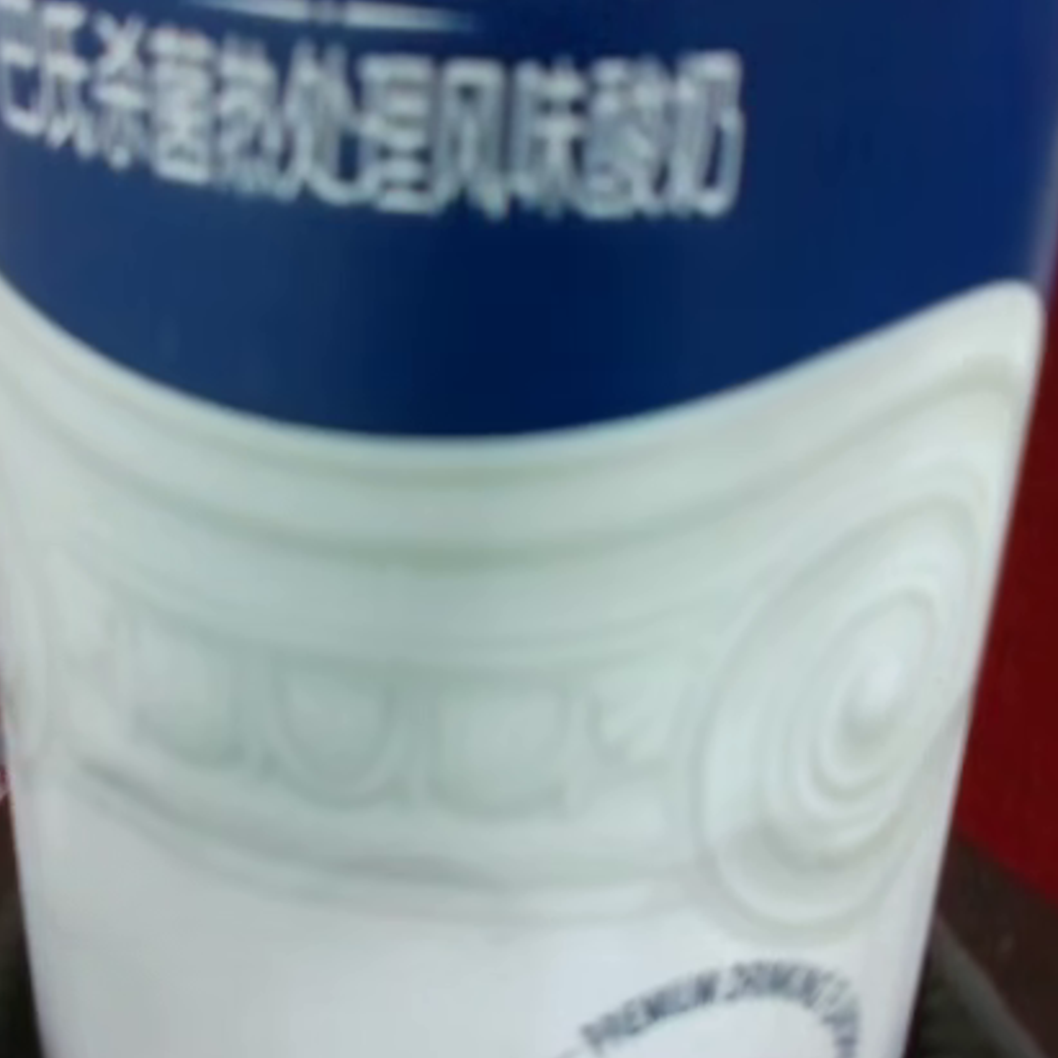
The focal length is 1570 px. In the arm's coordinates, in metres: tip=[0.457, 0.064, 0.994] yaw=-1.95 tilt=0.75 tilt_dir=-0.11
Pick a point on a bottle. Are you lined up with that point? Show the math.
Bottle: pixel (433, 580)
Spot straight below the gripper: (695, 920)
Offset right in the picture ≈ 0.014 m, after correcting for the viewing angle (in raw pixels, the point is left of the landing spot)
Offset up in the picture ≈ 0.006 m
Picture right, in the arm's axes = (cos(yaw), sin(yaw)) = (cos(-1.95), sin(-1.95)) = (-0.370, -0.929)
Picture up, in the arm's axes = (-sin(yaw), cos(yaw)) = (0.929, -0.370)
Move = offset right × picture right + offset up × picture up = 0.014 × (-0.370, -0.929) + 0.006 × (0.929, -0.370) = (0.000, -0.015) m
Target = tip + move = (0.457, 0.064) + (0.000, -0.015) = (0.457, 0.049) m
Length of the move = √(0.000² + (-0.015)²) = 0.015 m
Lined up (within 0.02 m)? 0.015 < 0.02, so yes
